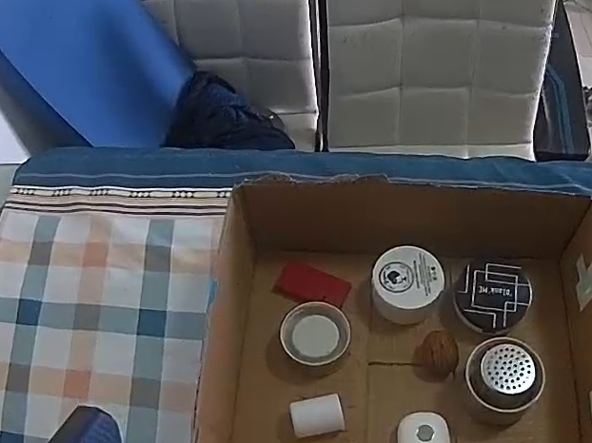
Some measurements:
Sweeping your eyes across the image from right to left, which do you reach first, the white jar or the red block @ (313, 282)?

the white jar

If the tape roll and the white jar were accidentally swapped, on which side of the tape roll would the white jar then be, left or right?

left

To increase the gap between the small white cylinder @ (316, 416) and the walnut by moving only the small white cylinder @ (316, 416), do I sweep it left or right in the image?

left

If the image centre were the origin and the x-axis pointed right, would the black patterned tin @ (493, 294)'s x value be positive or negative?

positive

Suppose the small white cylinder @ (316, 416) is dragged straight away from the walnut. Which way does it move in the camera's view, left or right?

left

